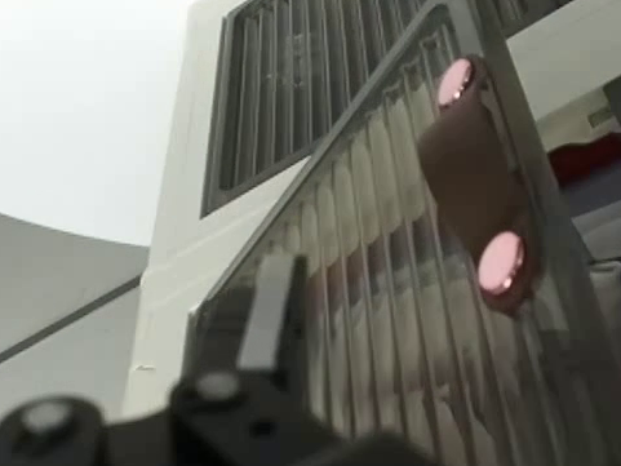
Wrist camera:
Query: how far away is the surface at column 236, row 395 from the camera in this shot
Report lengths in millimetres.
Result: About 115 millimetres
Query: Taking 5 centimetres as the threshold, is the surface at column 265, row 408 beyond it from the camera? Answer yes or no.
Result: Yes
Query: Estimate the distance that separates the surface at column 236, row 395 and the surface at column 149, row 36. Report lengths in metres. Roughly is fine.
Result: About 0.62 metres
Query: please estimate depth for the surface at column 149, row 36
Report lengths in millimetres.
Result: About 698 millimetres
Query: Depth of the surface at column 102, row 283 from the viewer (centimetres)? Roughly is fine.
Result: About 119 centimetres
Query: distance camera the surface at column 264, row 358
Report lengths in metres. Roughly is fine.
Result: About 0.13 metres
